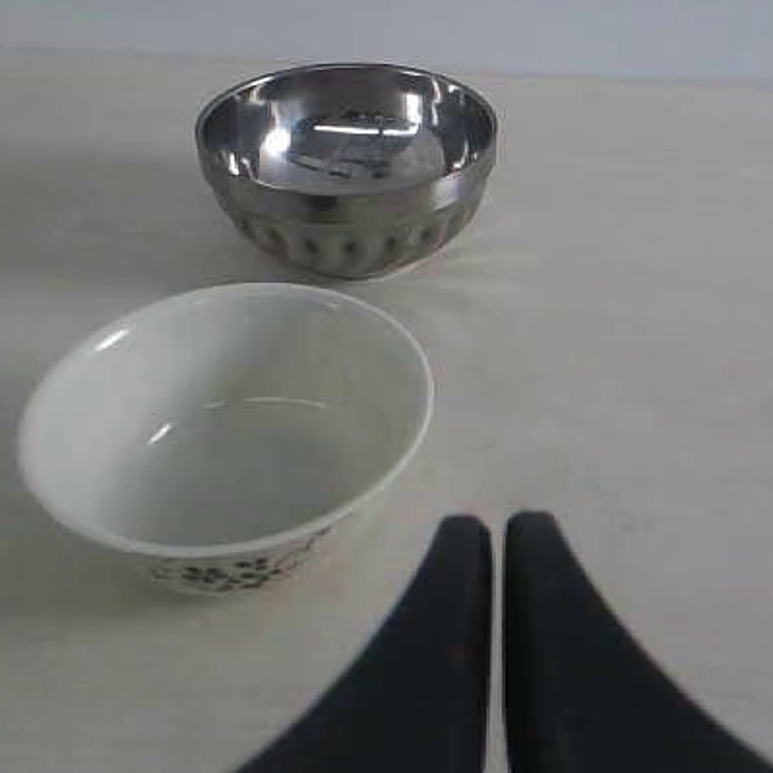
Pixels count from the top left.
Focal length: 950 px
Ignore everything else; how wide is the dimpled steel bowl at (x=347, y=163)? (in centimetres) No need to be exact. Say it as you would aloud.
Thirteen centimetres
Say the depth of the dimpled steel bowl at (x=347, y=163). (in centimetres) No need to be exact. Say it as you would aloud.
Forty-eight centimetres
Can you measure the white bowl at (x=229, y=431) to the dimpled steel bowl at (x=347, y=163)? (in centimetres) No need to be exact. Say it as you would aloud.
Seventeen centimetres
